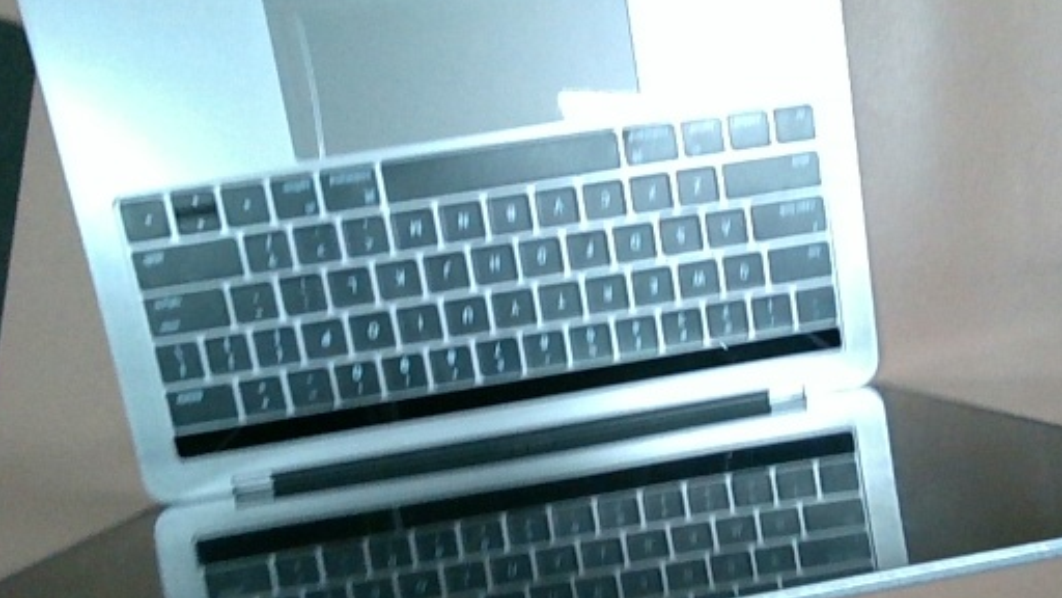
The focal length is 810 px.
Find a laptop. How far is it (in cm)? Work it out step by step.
Position in the image: (467, 196)
Endpoints: (104, 320), (864, 229)
Apparent size = √((864 - 104)² + (320 - 229)²) = 765 px
Real size ≈ 30.3 cm
Distance from the camera = focal length × real size / apparent size = 810 × 30.3 / 765 = 32.1 cm
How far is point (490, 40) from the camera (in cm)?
30.7
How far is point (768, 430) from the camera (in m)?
0.325
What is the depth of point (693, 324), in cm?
33.0
